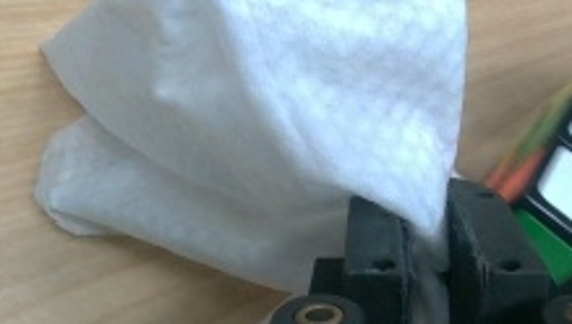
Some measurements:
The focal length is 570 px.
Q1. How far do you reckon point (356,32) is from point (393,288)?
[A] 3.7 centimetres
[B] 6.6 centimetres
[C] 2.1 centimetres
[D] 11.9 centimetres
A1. [A] 3.7 centimetres

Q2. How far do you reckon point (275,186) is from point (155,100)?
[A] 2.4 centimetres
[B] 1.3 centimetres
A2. [A] 2.4 centimetres

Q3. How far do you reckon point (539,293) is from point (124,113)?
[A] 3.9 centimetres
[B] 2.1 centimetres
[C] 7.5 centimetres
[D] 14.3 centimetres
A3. [C] 7.5 centimetres

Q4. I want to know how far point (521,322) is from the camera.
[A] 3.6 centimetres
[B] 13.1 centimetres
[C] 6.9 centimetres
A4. [C] 6.9 centimetres

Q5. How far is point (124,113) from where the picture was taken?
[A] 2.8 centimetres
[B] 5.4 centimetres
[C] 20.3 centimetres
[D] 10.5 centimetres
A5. [D] 10.5 centimetres

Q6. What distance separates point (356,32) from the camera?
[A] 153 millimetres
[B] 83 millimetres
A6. [B] 83 millimetres

